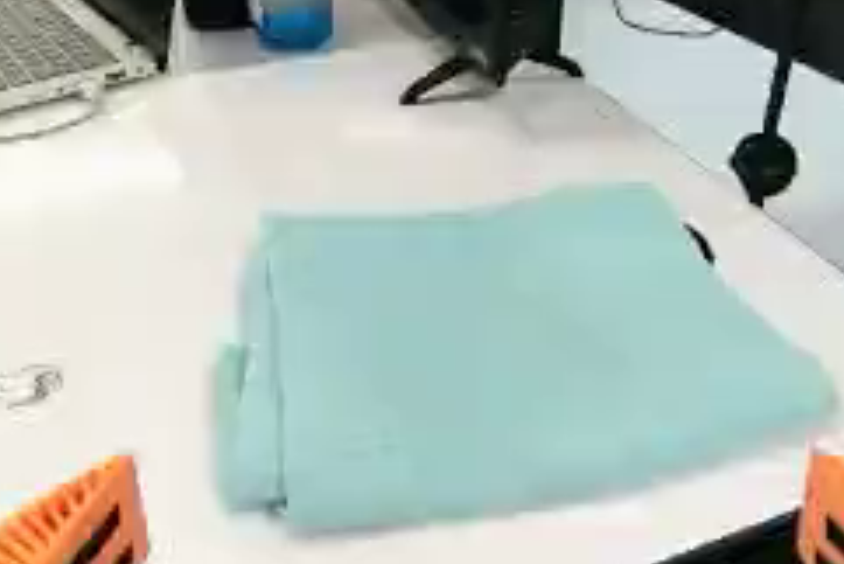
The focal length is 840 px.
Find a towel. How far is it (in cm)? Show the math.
Location: (516, 334)
Endpoints: (215, 381), (780, 331)
Apparent size = sqrt((780 - 215)**2 + (381 - 331)**2) = 567 px
Actual size ~ 27.1 cm
Distance from the camera = focal length * actual size / apparent size = 840 * 27.1 / 567 = 40.1 cm
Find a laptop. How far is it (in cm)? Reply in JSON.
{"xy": [22, 1], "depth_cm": 80.7}
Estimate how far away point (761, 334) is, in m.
0.406
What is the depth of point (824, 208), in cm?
201.4
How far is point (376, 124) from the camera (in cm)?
61.9
